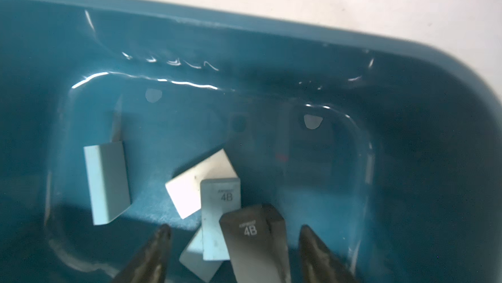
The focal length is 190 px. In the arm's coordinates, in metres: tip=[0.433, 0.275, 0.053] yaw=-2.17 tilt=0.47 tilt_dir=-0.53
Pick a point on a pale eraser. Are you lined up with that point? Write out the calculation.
Pale eraser: at (105, 161)
Going straight down, the gripper lands at: (233, 224)
Offset right in the picture ≈ -0.081 m
Offset up in the picture ≈ 0.030 m
Picture right, in the arm's axes = (cos(yaw), sin(yaw)) = (cos(-2.17), sin(-2.17)) = (-0.564, -0.826)
Picture up, in the arm's axes = (-sin(yaw), cos(yaw)) = (0.826, -0.564)
Move = offset right × picture right + offset up × picture up = -0.081 × (-0.564, -0.826) + 0.030 × (0.826, -0.564) = (0.070, 0.050) m
Goal = tip + move = (0.433, 0.275) + (0.070, 0.050) = (0.503, 0.325) m
Length of the move = √(0.070² + 0.050²) = 0.086 m
Lined up (within 0.02 m)? 0.086 ≥ 0.02, so no
